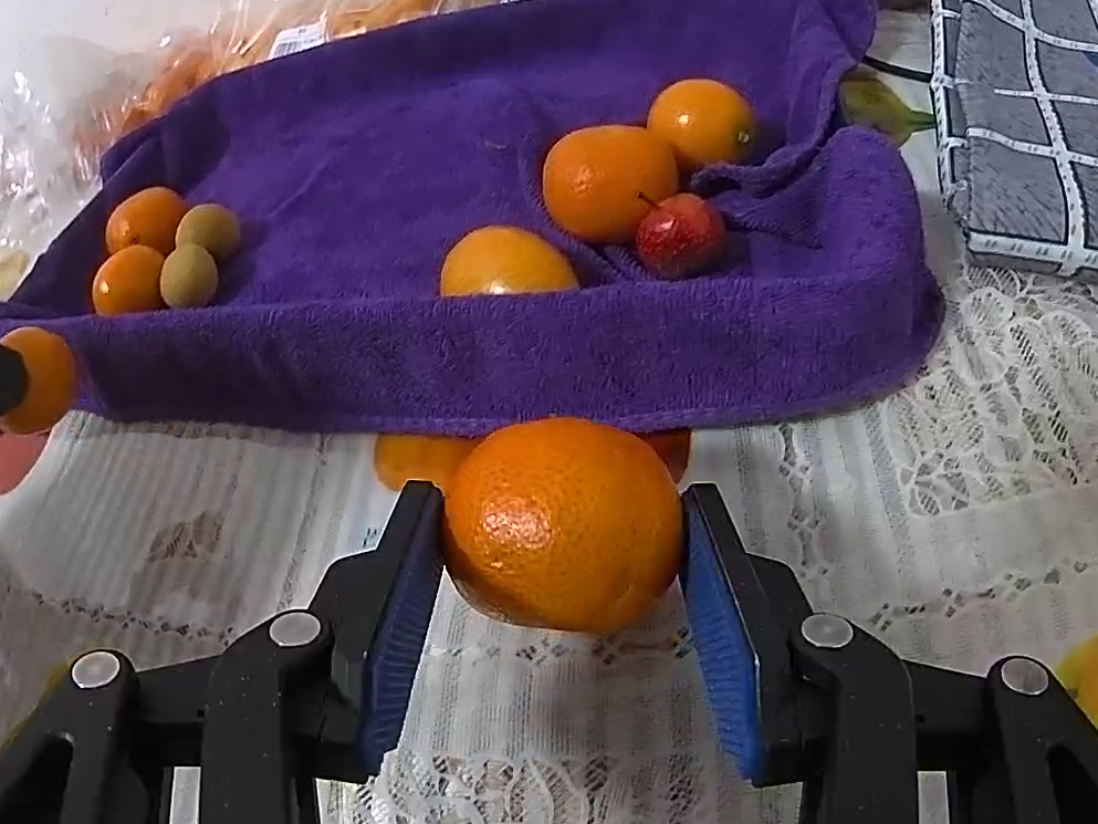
Query: If both were the same real size, which would look smaller in the photo: the bigger orange at (562, 520) or the small round orange fruit at (605, 175)?
Result: the small round orange fruit
Query: For a loop over y counting down from height-1 in top-left-origin pixel coordinates, which is reached first, the bigger orange at (562, 520) or the small round orange fruit at (605, 175)?
Result: the bigger orange
Query: If the camera turned toward the purple towel at (359, 155) and badly overshot, from which edge of the view would the purple towel at (359, 155) leave, right or left?
Result: right
